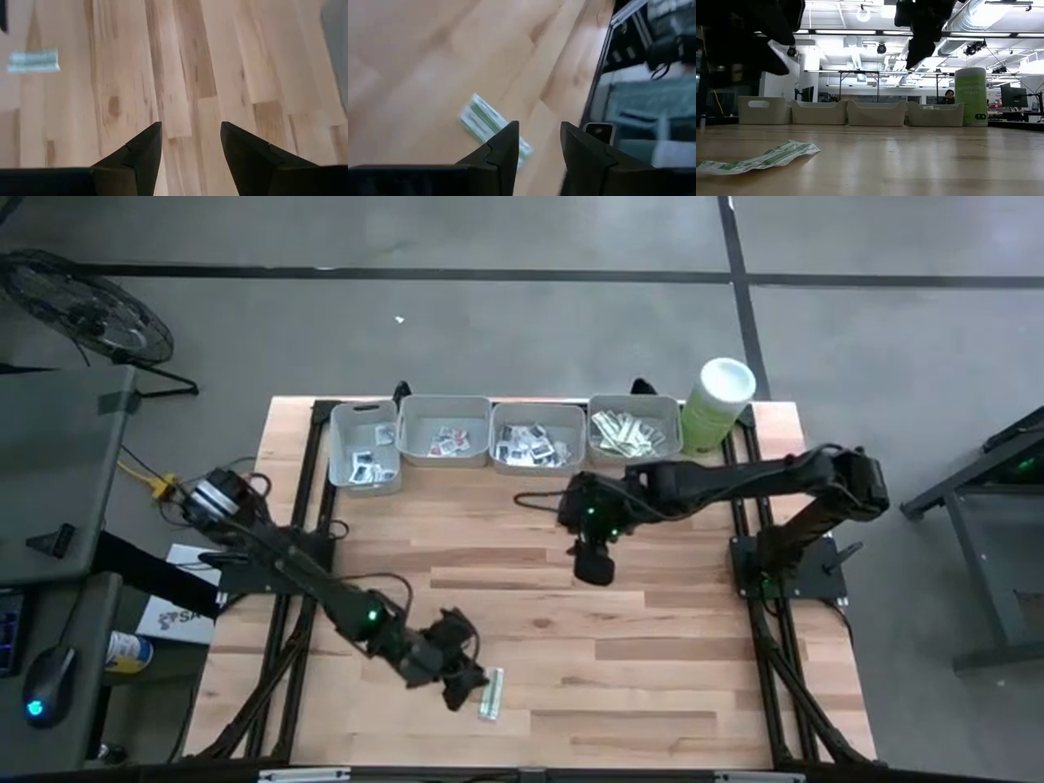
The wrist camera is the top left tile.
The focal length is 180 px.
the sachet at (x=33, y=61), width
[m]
0.036 m.

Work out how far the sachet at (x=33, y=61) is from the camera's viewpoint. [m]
0.288 m.

